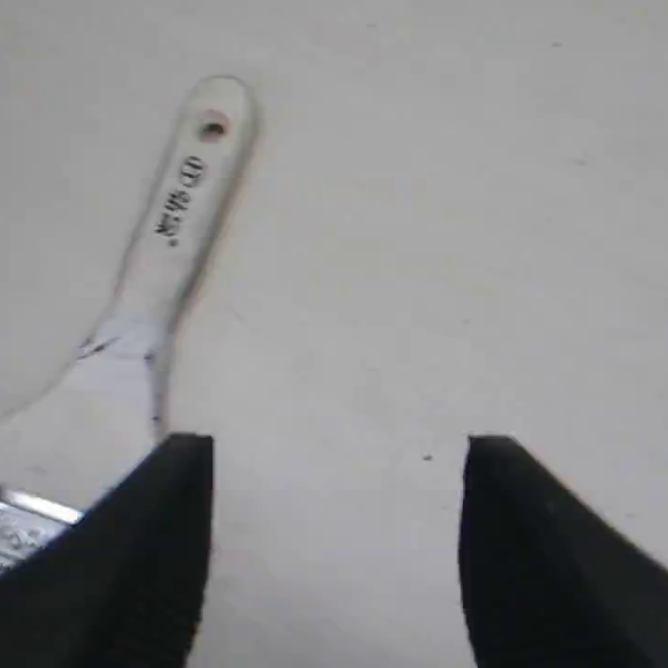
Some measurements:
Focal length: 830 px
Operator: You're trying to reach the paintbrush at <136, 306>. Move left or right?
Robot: left
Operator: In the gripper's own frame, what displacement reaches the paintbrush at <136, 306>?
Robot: 6.9 centimeters left / 3.6 centimeters down / 16.8 centimeters forward
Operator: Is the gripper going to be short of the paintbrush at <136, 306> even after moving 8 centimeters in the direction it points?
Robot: yes
